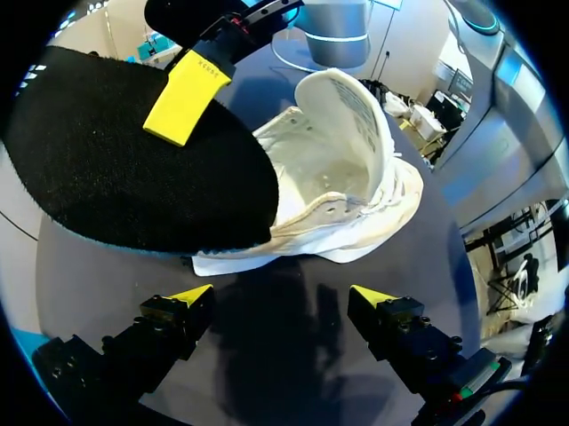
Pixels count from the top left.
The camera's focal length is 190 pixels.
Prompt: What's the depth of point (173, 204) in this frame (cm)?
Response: roughly 6.4 centimetres

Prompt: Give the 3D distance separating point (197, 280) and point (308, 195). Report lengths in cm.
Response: roughly 14.9 centimetres

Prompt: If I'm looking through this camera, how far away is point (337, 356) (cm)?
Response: roughly 15.2 centimetres

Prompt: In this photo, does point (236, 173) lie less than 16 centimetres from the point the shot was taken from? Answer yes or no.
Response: yes

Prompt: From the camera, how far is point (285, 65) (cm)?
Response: roughly 42.0 centimetres

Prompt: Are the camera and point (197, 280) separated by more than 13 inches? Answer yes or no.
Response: no

